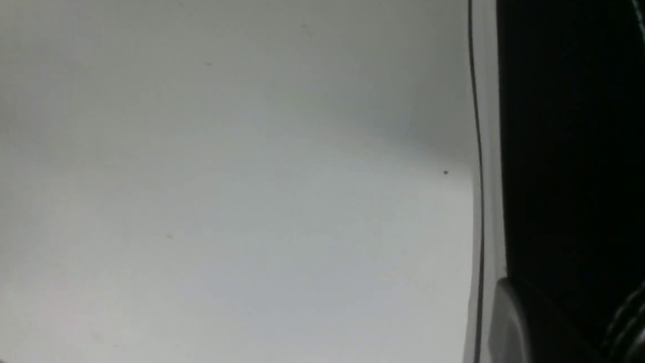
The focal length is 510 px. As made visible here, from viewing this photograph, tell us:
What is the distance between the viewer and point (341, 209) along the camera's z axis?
366 mm

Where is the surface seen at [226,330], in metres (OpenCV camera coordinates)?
(-0.072, 0.112, 0.379)

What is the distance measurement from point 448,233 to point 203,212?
0.179 m

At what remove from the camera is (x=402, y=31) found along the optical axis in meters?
0.361

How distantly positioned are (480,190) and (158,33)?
10.18 inches

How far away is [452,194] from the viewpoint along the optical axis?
35.5 cm

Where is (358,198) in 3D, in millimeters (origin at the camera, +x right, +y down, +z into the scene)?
(26, 12, 364)

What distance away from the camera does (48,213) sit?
391 mm

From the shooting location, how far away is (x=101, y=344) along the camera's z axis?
390mm

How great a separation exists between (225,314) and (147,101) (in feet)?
0.554

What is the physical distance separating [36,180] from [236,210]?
6.19 inches

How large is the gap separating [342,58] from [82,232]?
0.235m

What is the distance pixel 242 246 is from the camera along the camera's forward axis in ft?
1.233

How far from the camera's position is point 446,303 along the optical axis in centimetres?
35.8

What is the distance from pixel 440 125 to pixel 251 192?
0.143m

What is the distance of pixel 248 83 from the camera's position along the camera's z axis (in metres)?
0.372

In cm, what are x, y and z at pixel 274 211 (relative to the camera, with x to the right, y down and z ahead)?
(-3.5, 2.2, 37.2)

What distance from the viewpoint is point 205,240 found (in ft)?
1.244
